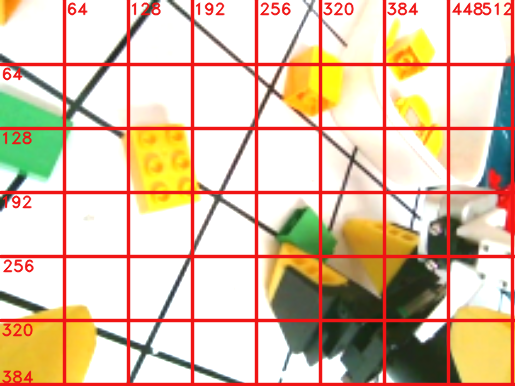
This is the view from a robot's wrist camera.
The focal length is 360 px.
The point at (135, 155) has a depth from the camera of 199 mm.
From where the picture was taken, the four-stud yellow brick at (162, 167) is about 201 mm away.
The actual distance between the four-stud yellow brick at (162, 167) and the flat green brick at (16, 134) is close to 69 mm.
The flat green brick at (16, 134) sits 171 mm from the camera.
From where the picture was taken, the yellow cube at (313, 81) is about 264 mm away.
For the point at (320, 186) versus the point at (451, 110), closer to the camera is the point at (320, 186).
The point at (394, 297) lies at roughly 202 mm from the camera.
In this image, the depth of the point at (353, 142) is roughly 318 mm.
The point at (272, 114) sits 278 mm from the camera.
